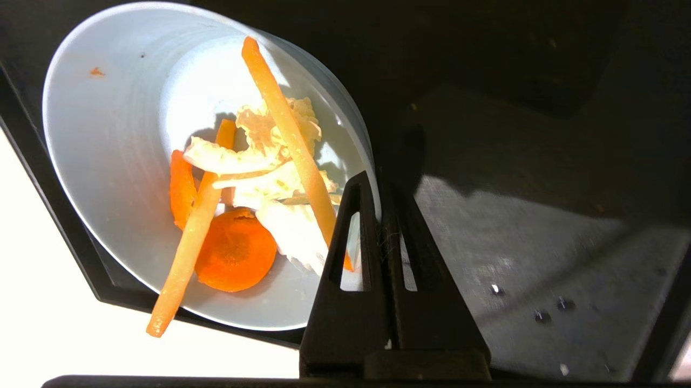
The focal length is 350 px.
range to the scraps at <253, 199>: 159 millimeters
range to the spot at <81, 187>: 153 millimeters
range to the spot at <516, 170>: 154 millimeters
range to the spot at <87, 161>: 153 millimeters
range to the spot at <379, 88>: 157 millimeters
range to the spot at <460, 248>: 180 millimeters
z offset the spot at <24, 106> from the spot at <638, 33>: 110 millimeters
